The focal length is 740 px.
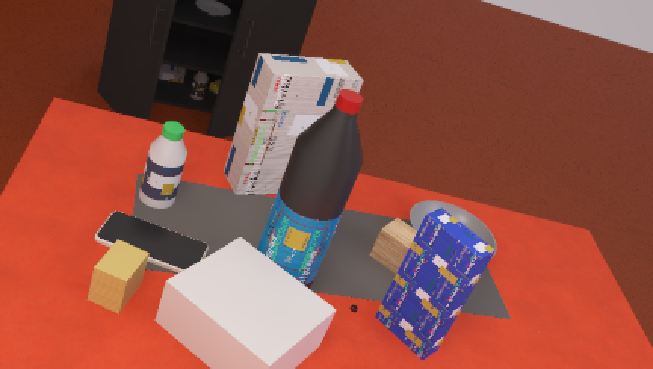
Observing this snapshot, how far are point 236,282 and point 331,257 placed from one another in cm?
24.2

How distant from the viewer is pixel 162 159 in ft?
3.388

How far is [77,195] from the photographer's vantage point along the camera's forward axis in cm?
104.8

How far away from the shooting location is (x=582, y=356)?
1.125m

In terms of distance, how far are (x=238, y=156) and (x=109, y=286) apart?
34.2 centimetres

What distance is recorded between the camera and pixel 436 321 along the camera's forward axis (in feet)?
3.193

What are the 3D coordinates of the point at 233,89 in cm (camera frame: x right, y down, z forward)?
(-34.9, -35.3, 274.0)

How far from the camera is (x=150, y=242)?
1006 millimetres

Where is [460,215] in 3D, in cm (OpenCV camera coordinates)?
(23.1, 5.4, 128.2)

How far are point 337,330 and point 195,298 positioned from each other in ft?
0.738

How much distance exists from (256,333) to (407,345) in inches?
10.13

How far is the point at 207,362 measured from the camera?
0.878 metres

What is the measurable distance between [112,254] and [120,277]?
0.039 metres

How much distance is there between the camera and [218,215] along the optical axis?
111.4 centimetres

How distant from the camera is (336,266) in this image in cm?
110.6

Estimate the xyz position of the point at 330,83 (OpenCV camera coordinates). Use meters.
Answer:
(0.005, -0.151, 1.104)

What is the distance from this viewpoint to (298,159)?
2.917 ft
